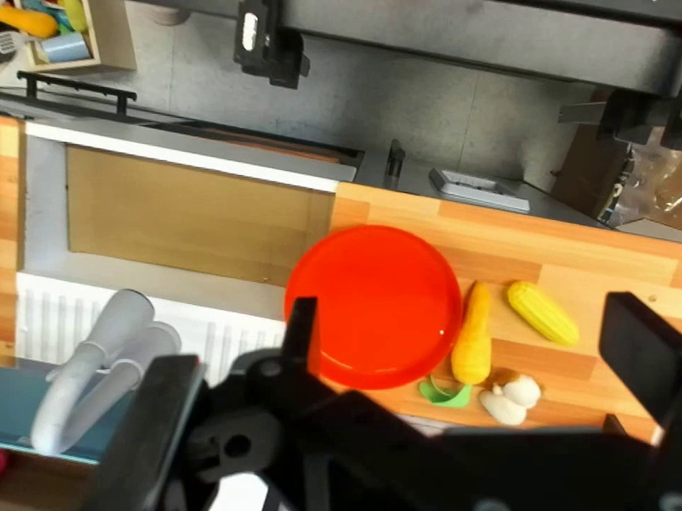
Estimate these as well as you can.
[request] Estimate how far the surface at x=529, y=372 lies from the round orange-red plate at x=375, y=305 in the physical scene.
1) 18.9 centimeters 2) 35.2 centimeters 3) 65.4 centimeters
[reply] 1)
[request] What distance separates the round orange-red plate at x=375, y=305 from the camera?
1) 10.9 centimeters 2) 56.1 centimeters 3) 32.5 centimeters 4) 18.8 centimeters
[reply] 2)
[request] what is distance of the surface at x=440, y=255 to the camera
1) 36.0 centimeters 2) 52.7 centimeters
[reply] 2)
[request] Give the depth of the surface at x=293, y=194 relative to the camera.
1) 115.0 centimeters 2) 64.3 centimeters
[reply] 2)
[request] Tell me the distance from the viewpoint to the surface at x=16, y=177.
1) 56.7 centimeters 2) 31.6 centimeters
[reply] 1)
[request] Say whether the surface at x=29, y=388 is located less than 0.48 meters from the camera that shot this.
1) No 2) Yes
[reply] 1)
